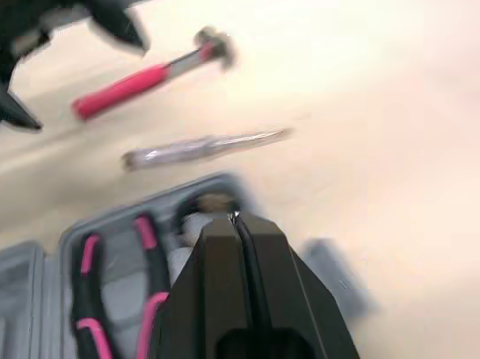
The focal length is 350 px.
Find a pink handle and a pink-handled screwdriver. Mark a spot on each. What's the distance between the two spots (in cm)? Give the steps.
Pink handle: pixel (149, 78), depth ≈ 36.3 cm
Pink-handled screwdriver: pixel (213, 43), depth ≈ 39.0 cm
Difference across the image ≈ 8.5 cm
Depth difference = 39.0 − 36.3 = 2.7 cm
Distance = √(difference across the image² + depth difference²) = √(8.5² + 2.7²) = 8.9 cm
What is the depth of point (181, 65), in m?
0.38
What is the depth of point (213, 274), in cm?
6.5
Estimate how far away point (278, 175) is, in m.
0.24
